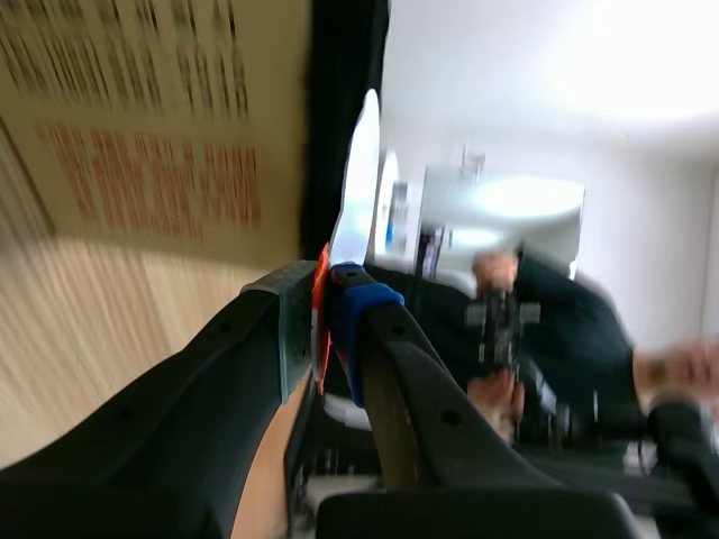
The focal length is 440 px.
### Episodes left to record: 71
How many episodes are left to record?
There are 71 episodes left to record.

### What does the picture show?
A gripper with black fingers holds a pale, pointed object above a wooden surface, with a printed cardboard surface at the upper left and a blurry person in dark clothing at the right.

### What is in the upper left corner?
It is a tan cardboard surface with dark and red printing on it.

### Could you estimate how far the point at (343,101) is from the camera, in meters?
0.112 metres

### Need depth of the surface at (670,122) from the camera. I need it in meters.
1.922 metres

